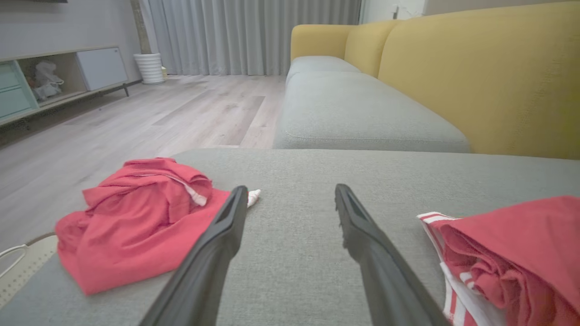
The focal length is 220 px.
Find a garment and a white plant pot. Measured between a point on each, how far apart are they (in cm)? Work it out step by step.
Garment: at (128, 239), depth ≈ 22.2 cm
White plant pot: at (147, 60), depth ≈ 280.7 cm
Gap in the image plane ≈ 227.8 cm
Depth gap = 280.7 − 22.2 = 258.5 cm
Total distance = √(gap in the image plane² + depth gap²) = √(227.8² + 258.5²) = 344.6 cm
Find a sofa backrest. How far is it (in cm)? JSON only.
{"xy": [484, 64], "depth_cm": 63.2}
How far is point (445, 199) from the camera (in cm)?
29.7
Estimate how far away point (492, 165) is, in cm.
39.2
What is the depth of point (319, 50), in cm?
259.7
